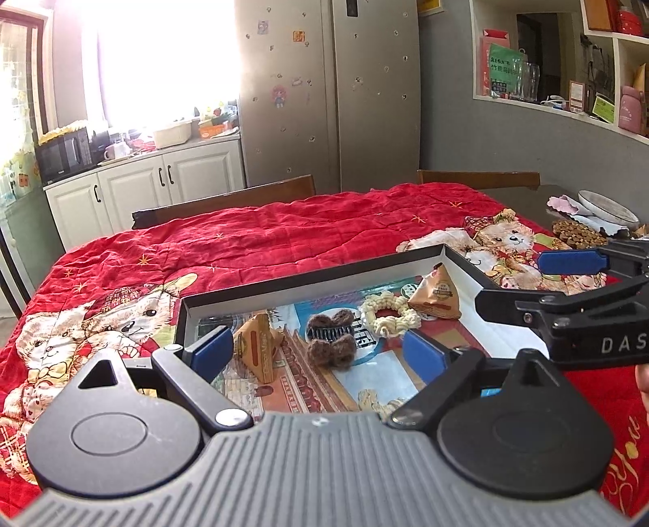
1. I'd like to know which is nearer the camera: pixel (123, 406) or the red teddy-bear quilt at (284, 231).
Going with pixel (123, 406).
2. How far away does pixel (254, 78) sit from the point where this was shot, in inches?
Maybe 44 in.
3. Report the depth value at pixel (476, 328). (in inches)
Pixel (476, 328) sits about 11 in away.
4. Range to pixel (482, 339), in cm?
Maybe 26 cm.
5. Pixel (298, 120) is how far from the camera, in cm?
Somewhere near 127 cm.
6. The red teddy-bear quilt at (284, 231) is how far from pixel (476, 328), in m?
0.32 m
